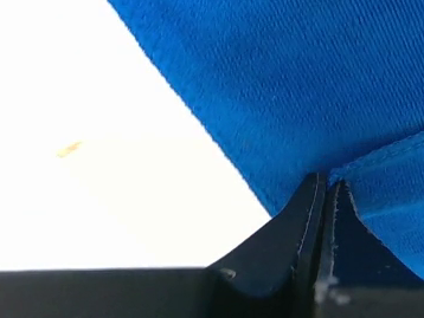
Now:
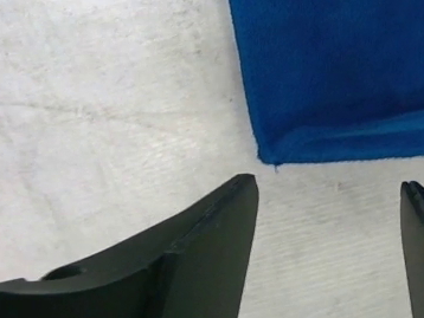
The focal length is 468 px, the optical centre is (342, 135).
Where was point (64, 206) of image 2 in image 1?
out of view
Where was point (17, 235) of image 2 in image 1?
out of view
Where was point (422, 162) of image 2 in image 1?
out of view
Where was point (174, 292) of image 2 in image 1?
on the gripper
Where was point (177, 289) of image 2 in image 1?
on the gripper
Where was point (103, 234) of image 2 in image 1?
out of view
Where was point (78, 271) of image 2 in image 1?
on the gripper
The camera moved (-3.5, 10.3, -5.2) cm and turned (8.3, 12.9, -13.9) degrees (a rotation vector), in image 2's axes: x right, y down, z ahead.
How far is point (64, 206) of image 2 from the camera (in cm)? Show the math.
Match in image 1: out of view, so can't triangulate
Depth by eye ≈ 22.6 cm
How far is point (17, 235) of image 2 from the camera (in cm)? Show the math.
Match in image 1: out of view, so can't triangulate
Depth by eye ≈ 22.8 cm
